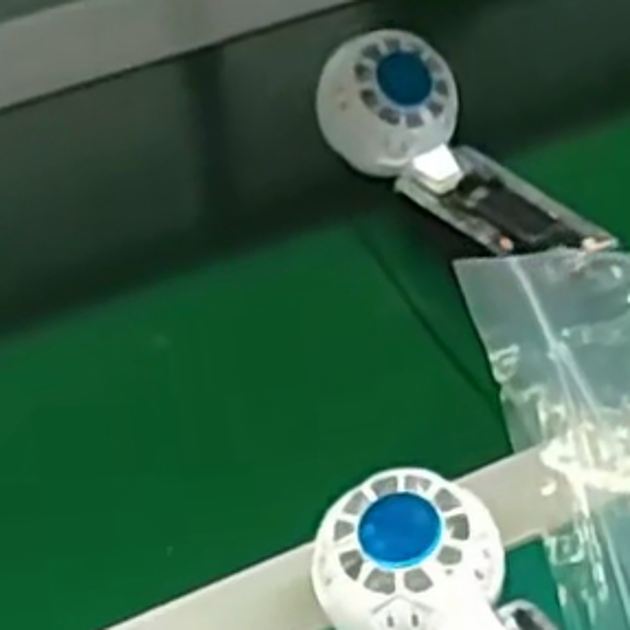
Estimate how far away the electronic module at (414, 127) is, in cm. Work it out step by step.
Edge pixels: (343, 42), (541, 251)
True size ≈ 13.0 cm
Size in pixels = √((541 − 343)² + (251 − 42)²) = 288 px
Focal length ≈ 1360 px
Distance from the camera = focal length × true size ÷ size in pixels = 1360 × 13.0 ÷ 288 = 61.4 cm
